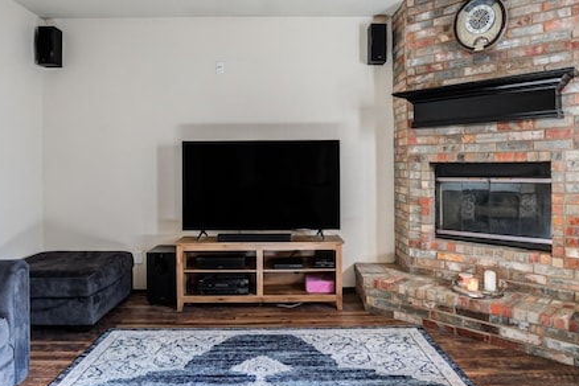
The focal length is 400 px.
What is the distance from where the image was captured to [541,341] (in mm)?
2537

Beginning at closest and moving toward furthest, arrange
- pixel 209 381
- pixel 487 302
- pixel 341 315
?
pixel 209 381 < pixel 487 302 < pixel 341 315

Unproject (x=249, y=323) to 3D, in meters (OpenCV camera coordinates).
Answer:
(-0.30, 0.95, 3.05)

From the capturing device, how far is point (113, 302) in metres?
3.18

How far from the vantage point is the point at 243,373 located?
2.30 m

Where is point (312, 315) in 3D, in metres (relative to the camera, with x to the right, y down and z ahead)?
(0.18, 0.94, 3.22)

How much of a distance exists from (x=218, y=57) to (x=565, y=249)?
10.1 ft

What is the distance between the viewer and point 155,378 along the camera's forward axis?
224cm

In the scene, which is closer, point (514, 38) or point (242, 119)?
point (514, 38)

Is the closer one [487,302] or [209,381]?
[209,381]

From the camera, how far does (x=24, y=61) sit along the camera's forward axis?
3394 millimetres

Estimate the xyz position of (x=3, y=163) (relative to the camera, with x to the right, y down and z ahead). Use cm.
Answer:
(-231, -24, 318)

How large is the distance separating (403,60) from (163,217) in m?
2.54

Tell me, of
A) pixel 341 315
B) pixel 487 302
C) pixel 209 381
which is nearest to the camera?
pixel 209 381

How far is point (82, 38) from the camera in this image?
3.60 m

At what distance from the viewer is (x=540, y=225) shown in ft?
9.47

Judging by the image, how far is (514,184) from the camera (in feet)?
9.81

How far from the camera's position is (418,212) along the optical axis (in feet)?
11.0

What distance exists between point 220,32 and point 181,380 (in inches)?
112

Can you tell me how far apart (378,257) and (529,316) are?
4.49 ft

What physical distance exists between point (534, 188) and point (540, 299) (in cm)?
75

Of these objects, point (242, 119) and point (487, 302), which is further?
point (242, 119)

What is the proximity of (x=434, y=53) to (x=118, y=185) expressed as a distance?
2978 millimetres
